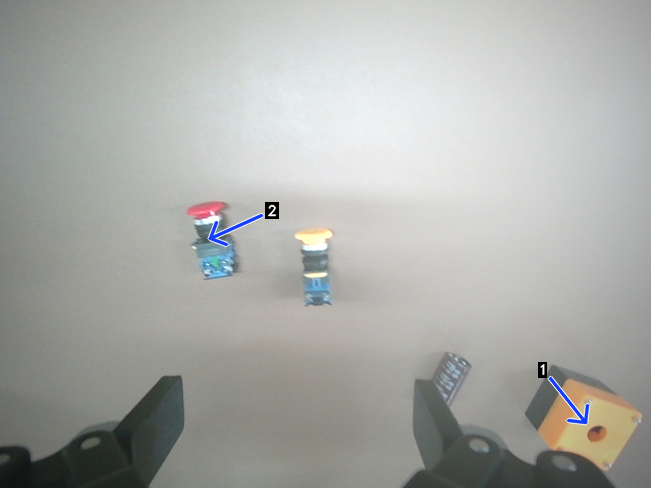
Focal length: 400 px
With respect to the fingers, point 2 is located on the left.
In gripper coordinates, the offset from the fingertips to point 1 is 294 mm to the right, 163 mm down and 242 mm forward.
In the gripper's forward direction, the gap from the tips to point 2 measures 258 mm.
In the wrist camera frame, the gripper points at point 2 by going up.
